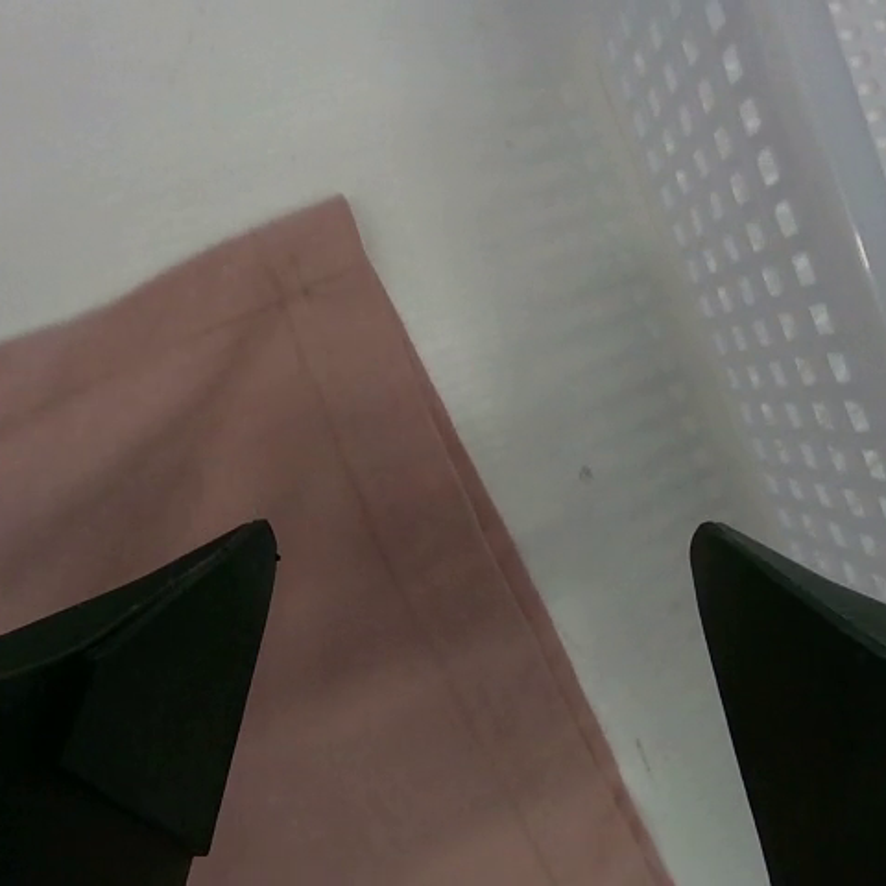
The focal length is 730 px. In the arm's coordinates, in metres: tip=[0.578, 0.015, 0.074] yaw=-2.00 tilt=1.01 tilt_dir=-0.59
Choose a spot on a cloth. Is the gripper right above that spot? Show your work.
Cloth: pixel (423, 746)
Where the gripper would land: (437, 540)
Error right in the image ≈ -0.003 m
Error up in the image ≈ -0.055 m
Image right, in the arm's axes = (cos(yaw), sin(yaw)) = (cos(-2.00), sin(-2.00)) = (-0.416, -0.909)
Image up, in the arm's axes = (-sin(yaw), cos(yaw)) = (0.909, -0.416)
Move = error right × image right + error up × image up = -0.003 × (-0.416, -0.909) + (-0.055) × (0.909, -0.416) = (-0.049, 0.026) m
Goal = tip + move = (0.578, 0.015) + (-0.049, 0.026) = (0.529, 0.041) m
Distance to move = √((-0.049)² + 0.026²) = 0.055 m
Lined up (within 0.02 m)? 0.055 ≥ 0.02, so no
